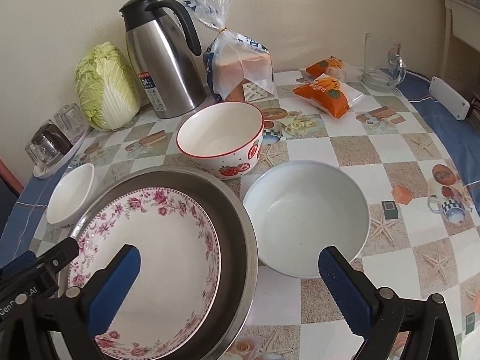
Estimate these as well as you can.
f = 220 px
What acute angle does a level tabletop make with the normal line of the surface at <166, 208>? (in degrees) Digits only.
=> 49
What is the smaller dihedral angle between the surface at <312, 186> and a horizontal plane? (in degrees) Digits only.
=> 53
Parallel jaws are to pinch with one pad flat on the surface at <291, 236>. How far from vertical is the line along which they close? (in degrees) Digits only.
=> 7
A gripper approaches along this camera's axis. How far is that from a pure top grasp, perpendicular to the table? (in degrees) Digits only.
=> 41
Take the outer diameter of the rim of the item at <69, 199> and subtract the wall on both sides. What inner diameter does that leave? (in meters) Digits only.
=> 0.106
